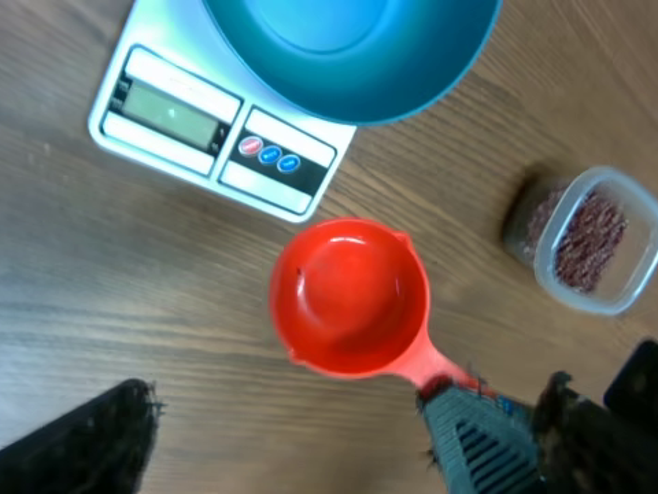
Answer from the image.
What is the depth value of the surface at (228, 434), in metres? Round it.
Roughly 0.38 m from the viewpoint.
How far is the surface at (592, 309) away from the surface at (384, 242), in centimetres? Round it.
About 34 cm apart.
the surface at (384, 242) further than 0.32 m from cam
no
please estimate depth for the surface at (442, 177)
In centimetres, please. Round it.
38 cm.
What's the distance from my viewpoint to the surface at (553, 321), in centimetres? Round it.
51 cm from the camera.
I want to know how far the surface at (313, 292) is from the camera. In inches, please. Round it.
It's about 7 in away.
